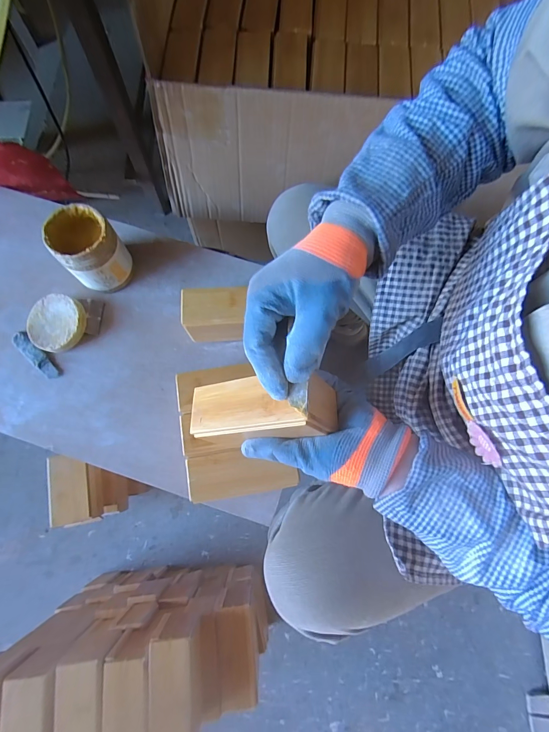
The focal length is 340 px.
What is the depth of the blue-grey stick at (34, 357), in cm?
50.1
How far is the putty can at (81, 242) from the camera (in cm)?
49.0
